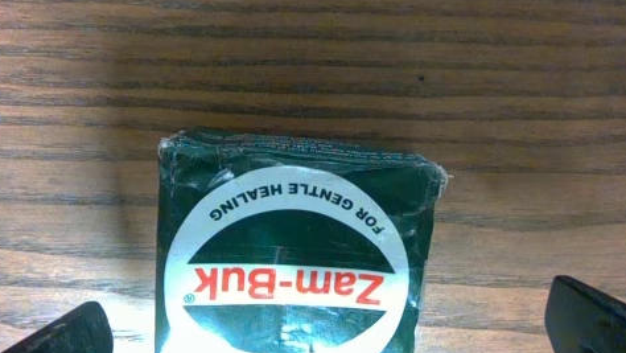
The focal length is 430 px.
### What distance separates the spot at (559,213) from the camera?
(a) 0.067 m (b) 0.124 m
b

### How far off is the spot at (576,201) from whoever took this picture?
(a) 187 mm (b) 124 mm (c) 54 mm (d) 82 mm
b

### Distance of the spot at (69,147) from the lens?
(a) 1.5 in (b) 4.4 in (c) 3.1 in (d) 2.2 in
b

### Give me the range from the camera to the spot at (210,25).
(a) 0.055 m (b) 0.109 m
b

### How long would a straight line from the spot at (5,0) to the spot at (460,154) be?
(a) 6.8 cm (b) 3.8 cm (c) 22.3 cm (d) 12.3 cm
d

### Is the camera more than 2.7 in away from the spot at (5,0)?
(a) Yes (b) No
a

